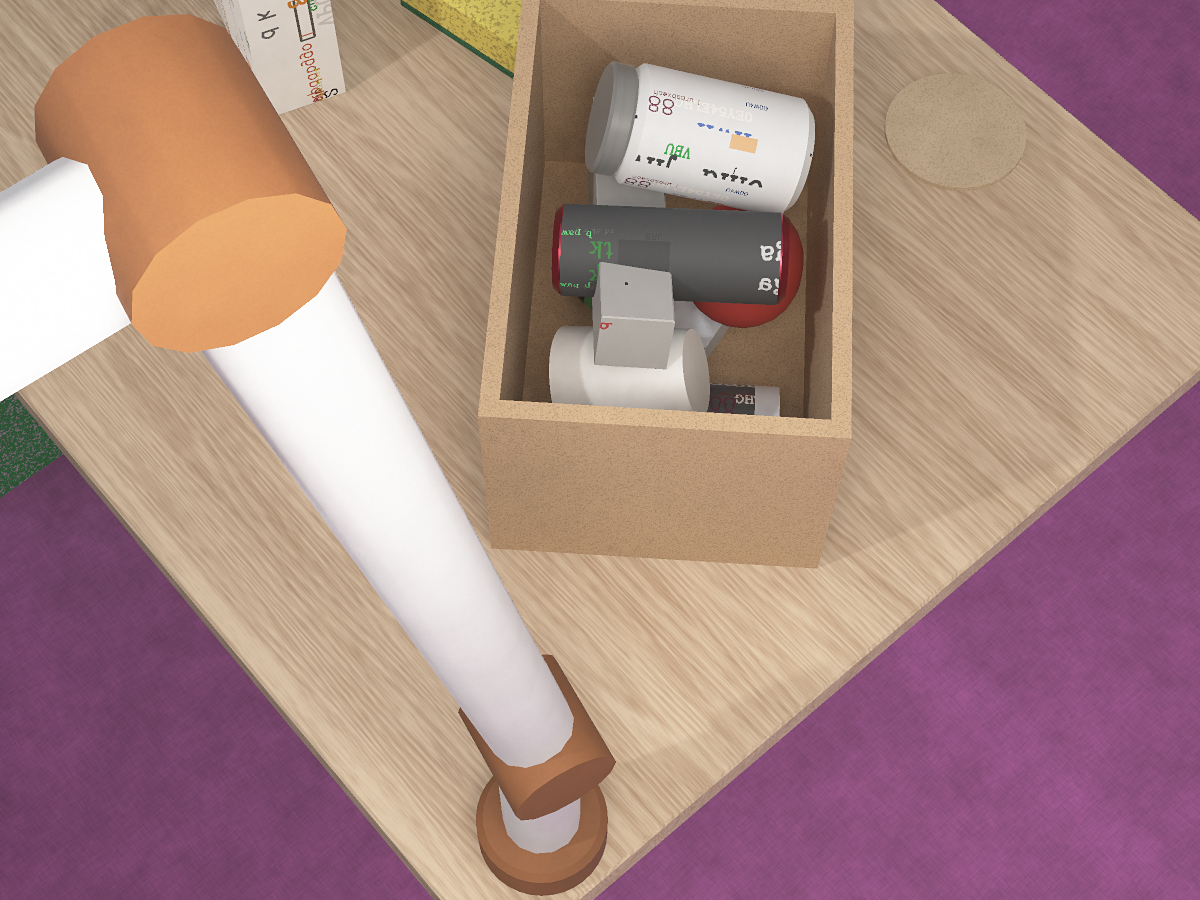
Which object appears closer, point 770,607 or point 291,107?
point 770,607

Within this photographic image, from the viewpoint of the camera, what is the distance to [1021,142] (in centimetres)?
133.9

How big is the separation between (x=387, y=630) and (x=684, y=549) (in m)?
0.18

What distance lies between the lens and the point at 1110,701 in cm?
216.2

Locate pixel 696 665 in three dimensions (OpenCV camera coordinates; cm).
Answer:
(5.7, 12.8, 116.5)

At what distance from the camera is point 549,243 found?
129.9cm

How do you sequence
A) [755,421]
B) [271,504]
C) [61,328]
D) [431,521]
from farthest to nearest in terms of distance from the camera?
[271,504] > [755,421] > [431,521] > [61,328]

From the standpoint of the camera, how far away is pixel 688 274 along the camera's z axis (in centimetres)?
110.7

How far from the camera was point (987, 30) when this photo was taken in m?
2.60

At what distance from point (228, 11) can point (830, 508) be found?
545mm

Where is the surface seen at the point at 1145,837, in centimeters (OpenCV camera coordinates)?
(58.3, 41.4, 209.1)

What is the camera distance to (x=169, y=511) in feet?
3.97

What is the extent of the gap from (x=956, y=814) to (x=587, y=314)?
103.3cm

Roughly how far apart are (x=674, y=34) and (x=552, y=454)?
29.4 centimetres

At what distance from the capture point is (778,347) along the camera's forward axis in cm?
126.3

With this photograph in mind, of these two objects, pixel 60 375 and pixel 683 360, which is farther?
pixel 60 375

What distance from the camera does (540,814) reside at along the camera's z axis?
971mm
